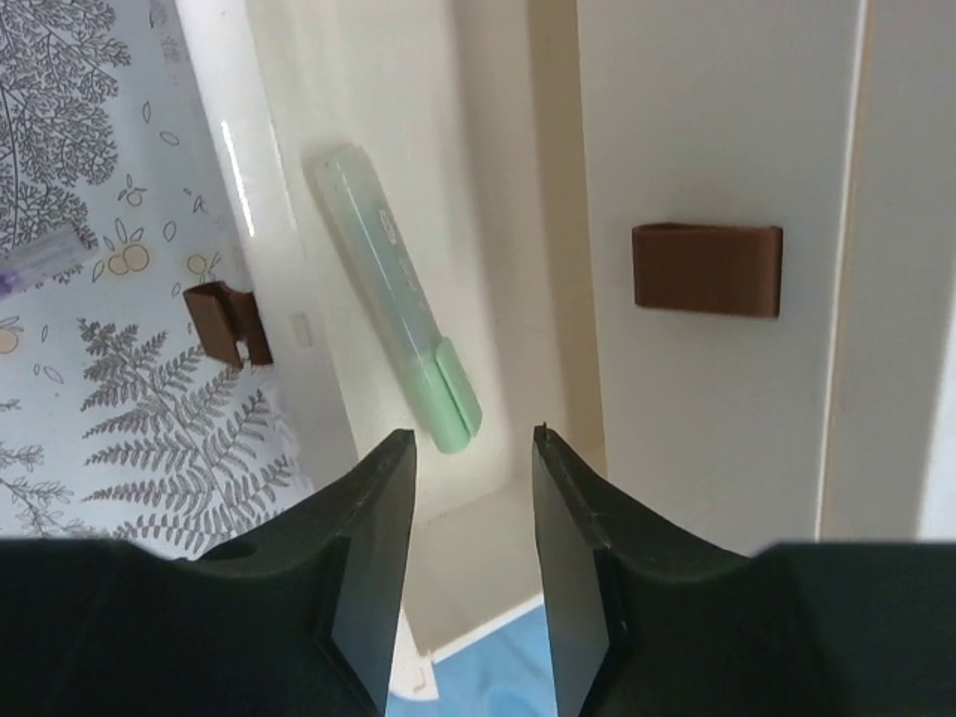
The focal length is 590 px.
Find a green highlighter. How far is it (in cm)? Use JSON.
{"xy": [433, 374], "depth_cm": 21.9}
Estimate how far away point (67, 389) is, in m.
0.250
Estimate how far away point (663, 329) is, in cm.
15.7
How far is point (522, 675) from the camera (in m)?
0.364
